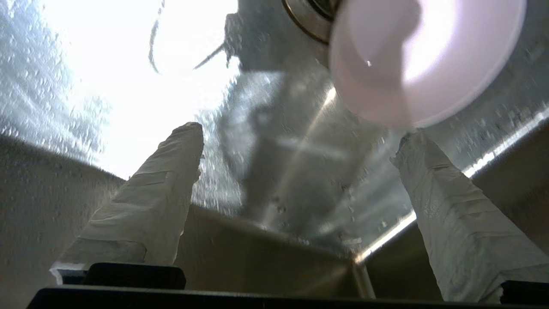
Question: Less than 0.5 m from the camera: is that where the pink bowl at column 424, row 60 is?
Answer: yes

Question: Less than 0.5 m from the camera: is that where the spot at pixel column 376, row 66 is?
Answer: yes

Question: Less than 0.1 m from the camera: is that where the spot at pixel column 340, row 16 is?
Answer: no

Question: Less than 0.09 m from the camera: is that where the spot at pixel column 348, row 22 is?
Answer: no

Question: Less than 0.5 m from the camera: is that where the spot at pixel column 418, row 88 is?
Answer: yes

